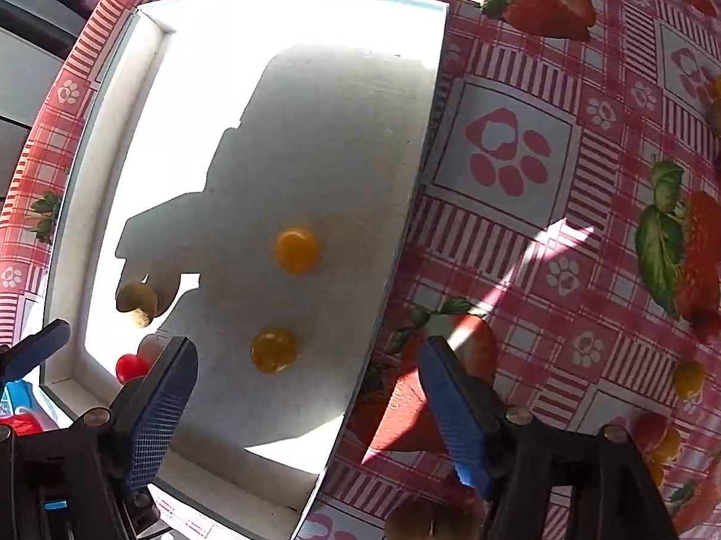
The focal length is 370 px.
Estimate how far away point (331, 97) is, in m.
0.191
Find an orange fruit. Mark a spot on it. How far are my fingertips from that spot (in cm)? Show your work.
Where the fingertips would meet: pixel (309, 349), depth ≈ 12.9 cm
Orange fruit: pixel (297, 245), depth ≈ 17.4 cm
Forward = object depth − fingertip depth = 17.4 − 12.9 = 4.5 cm
Right of the fingertips ≈ -0.5 cm
Down from the fingertips ≈ -3.7 cm
Straight-line distance = √(forward² + right² + down²) = √(4.5² + (-0.5)² + (-3.7)²) = 5.8 cm
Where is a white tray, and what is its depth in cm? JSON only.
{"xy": [254, 112], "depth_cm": 20.4}
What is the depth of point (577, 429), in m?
0.140
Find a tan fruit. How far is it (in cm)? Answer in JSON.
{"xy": [407, 524], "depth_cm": 14.6}
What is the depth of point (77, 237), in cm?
22.0
